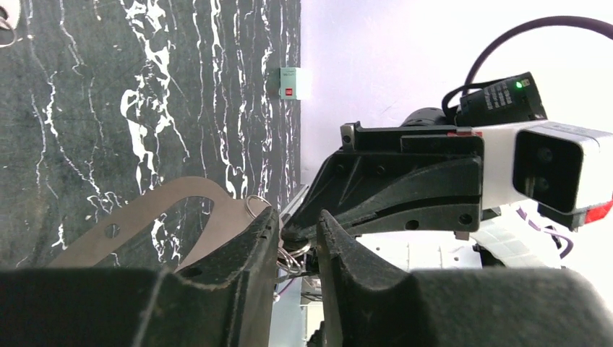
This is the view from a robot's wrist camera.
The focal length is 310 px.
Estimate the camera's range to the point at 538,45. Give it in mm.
Roughly 624 mm
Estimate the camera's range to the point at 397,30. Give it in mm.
Roughly 681 mm
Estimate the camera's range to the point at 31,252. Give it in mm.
Roughly 158 mm
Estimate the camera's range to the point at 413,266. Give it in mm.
Roughly 480 mm
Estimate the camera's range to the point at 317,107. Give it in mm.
Roughly 762 mm
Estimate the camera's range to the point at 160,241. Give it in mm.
Roughly 260 mm
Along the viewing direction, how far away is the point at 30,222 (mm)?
Roughly 158 mm
